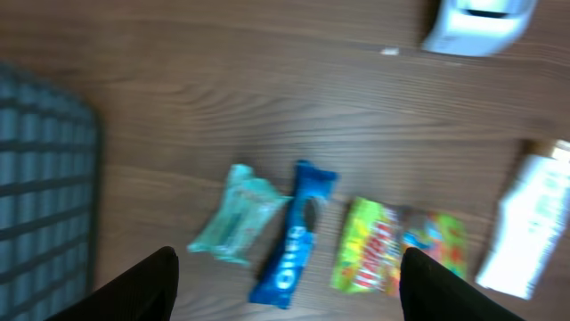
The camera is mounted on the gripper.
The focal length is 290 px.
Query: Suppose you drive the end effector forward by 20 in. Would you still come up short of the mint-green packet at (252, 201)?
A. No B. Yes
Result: A
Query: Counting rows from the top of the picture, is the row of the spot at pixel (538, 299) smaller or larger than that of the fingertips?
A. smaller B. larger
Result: B
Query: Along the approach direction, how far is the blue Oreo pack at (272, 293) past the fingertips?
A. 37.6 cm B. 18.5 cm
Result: B
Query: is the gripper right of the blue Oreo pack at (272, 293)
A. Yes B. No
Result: A
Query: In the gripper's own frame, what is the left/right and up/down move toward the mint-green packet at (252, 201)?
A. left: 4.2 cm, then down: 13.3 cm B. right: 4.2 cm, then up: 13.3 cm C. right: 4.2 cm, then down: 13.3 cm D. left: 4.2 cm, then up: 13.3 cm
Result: A
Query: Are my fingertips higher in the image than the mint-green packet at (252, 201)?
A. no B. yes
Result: A
